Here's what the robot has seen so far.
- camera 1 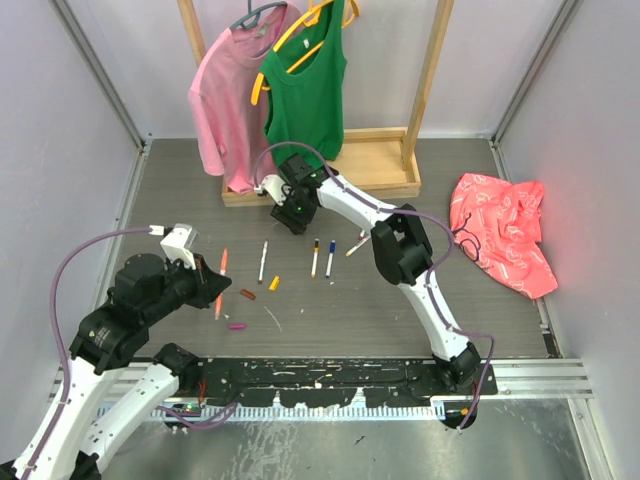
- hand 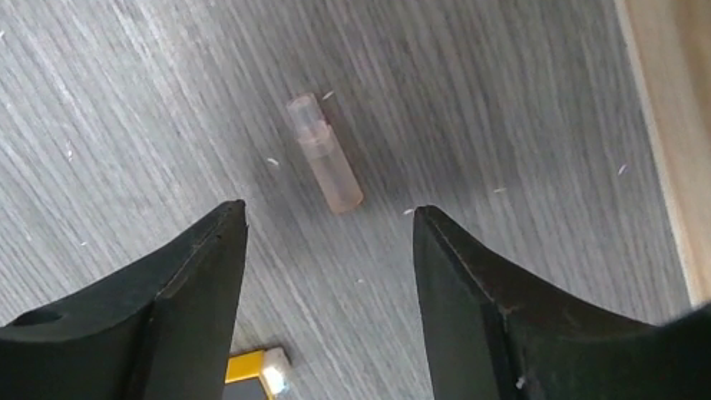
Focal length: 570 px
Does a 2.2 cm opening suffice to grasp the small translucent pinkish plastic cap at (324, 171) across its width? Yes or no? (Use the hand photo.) Yes
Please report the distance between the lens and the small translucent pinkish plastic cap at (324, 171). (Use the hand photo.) 16.0 cm
